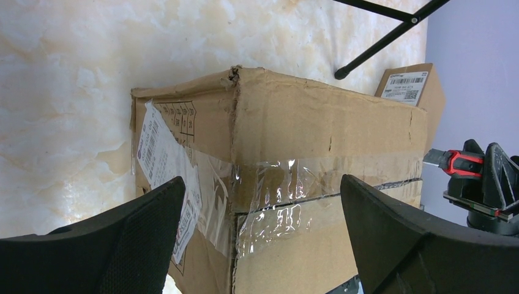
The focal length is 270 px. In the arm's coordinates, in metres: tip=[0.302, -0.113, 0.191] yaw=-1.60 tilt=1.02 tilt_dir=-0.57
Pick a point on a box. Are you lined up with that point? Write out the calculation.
Box: at (262, 133)
Spot straight below the gripper: (263, 181)
Offset right in the image ≈ -0.012 m
Offset up in the image ≈ 0.027 m
Image right, in the arm's axes = (cos(yaw), sin(yaw)) = (cos(-1.60), sin(-1.60)) = (-0.029, -1.000)
Image up, in the arm's axes = (-sin(yaw), cos(yaw)) = (1.000, -0.029)
Move = offset right × image right + offset up × image up = -0.012 × (-0.029, -1.000) + 0.027 × (1.000, -0.029) = (0.027, 0.011) m
New position = tip + move = (0.302, -0.113) + (0.027, 0.011) = (0.329, -0.102) m
Distance to move = √(0.027² + 0.011²) = 0.029 m
Lined up (within 0.02 m)? 0.029 ≥ 0.02, so no
